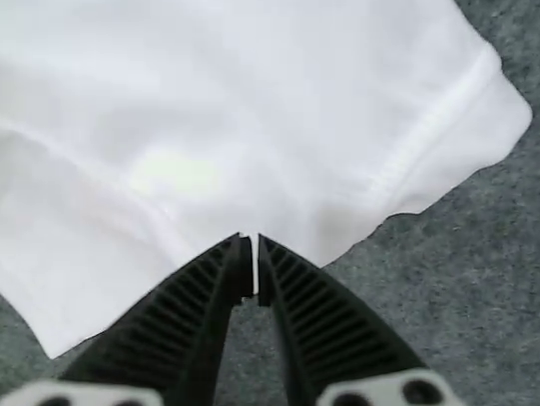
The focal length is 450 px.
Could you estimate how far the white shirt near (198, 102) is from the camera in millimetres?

156

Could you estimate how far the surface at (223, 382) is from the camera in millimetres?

231

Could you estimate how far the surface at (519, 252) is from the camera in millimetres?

180

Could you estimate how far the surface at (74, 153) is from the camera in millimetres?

170

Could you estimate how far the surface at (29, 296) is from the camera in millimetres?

212

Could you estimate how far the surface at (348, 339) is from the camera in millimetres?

90

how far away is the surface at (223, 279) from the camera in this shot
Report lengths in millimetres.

111

